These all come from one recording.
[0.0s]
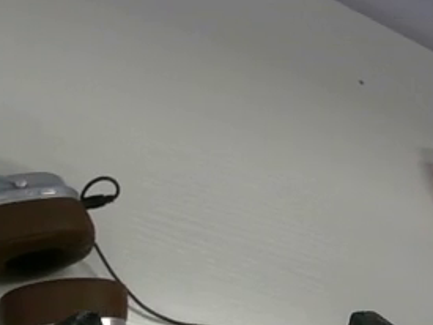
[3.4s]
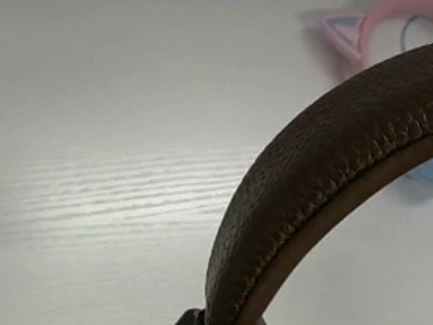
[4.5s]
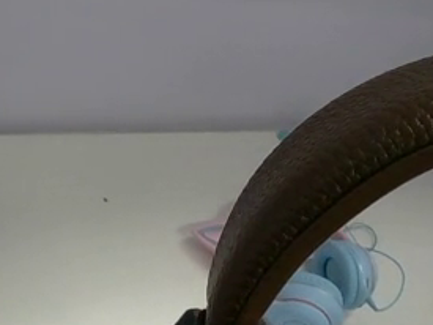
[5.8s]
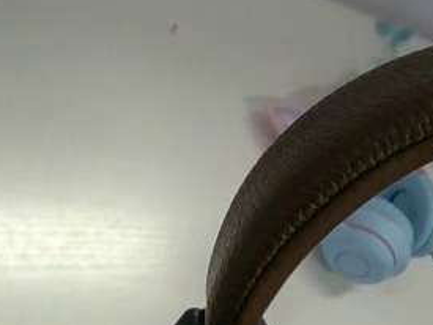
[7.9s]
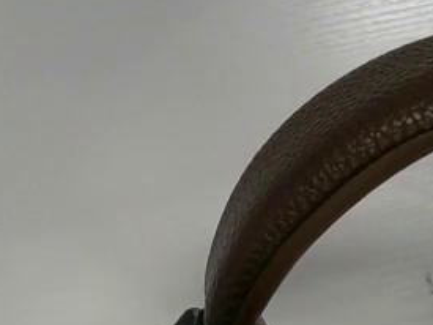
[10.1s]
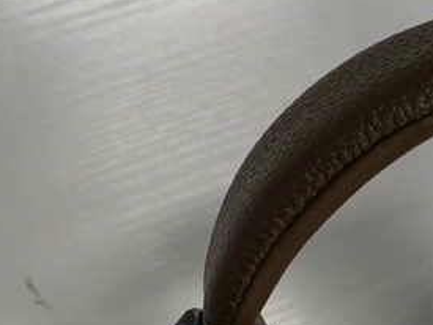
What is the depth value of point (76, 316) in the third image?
Close to 0.611 meters.

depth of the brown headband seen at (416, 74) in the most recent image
It's roughly 0.108 meters from the lens.

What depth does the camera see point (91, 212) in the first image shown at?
Its depth is about 0.436 meters.

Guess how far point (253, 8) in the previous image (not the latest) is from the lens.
0.292 meters from the camera.

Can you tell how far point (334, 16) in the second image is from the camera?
Looks like 0.566 meters.

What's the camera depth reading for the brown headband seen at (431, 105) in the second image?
The camera is 0.107 meters from the brown headband seen at (431, 105) in the second image.

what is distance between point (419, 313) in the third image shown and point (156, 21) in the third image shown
The distance is about 0.500 meters.

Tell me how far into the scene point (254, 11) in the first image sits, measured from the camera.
I'd estimate 0.600 meters.

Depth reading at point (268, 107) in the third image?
Somewhere near 0.849 meters.

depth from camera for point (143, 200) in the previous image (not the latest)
Close to 0.299 meters.

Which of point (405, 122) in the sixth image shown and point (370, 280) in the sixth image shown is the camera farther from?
Point (370, 280) in the sixth image shown is further.

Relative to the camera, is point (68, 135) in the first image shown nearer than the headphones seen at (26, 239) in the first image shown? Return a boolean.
false

